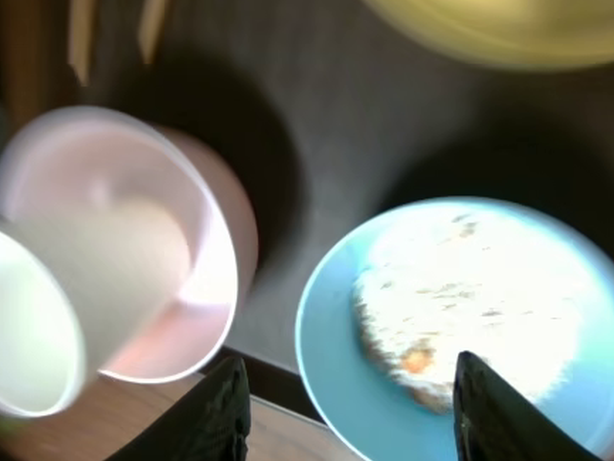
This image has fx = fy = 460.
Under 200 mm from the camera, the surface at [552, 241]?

Yes.

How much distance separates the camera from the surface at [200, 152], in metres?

Around 0.193 m.

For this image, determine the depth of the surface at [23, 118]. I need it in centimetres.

I'd estimate 24.1 cm.

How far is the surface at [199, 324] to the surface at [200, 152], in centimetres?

Straight line: 8.1 cm.

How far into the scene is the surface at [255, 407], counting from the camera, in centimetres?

24.7 cm or so.

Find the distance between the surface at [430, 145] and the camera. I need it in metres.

It's 0.181 m away.

